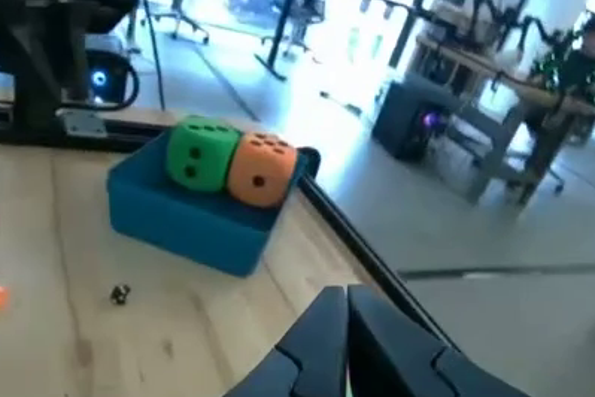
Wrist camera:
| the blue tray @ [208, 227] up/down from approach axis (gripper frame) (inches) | 4.7 down |
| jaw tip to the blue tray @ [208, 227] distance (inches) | 16.0 |
